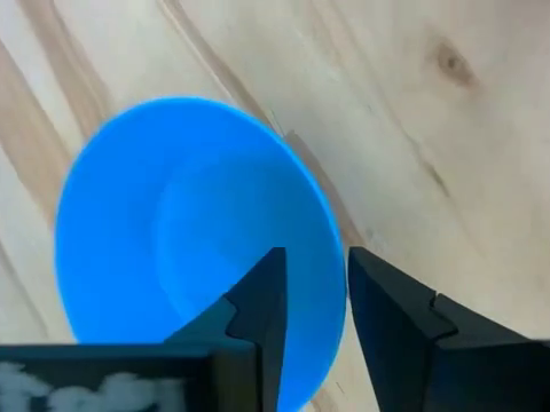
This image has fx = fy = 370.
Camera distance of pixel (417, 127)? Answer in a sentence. The depth is 5.4 inches.
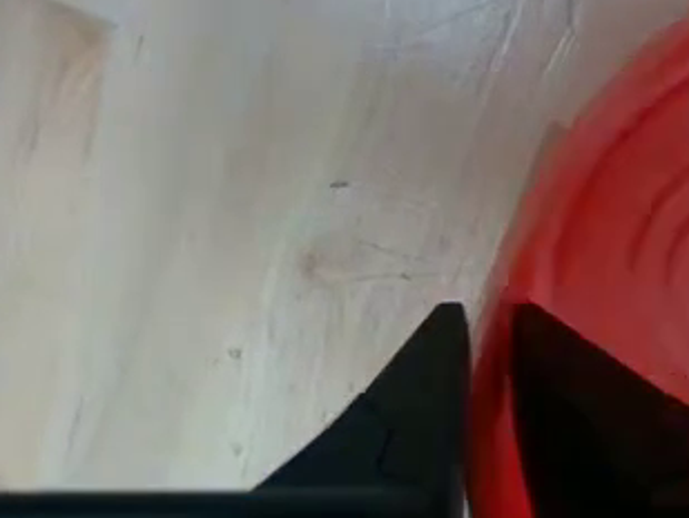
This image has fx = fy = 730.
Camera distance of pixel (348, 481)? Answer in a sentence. The depth is 2.4 inches.
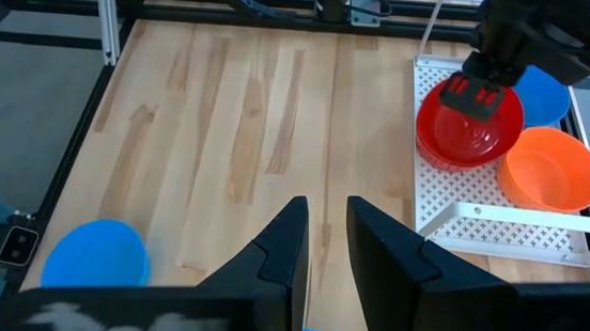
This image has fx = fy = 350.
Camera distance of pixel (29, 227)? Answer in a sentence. The depth is 17.7 inches.
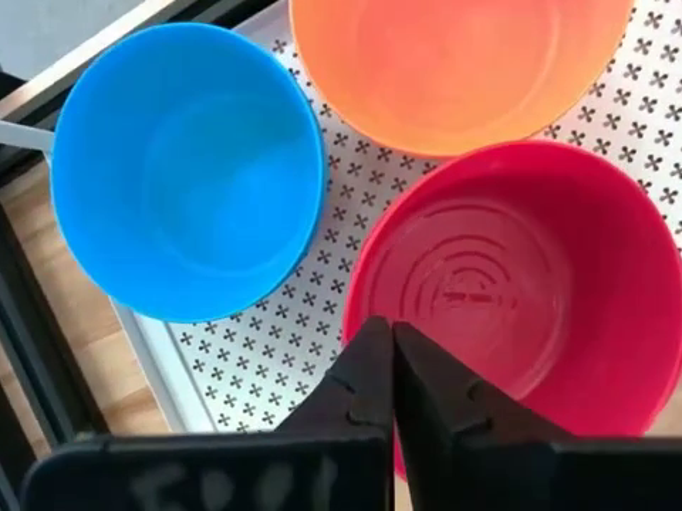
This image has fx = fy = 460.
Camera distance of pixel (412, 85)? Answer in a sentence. The depth is 8.2 inches.
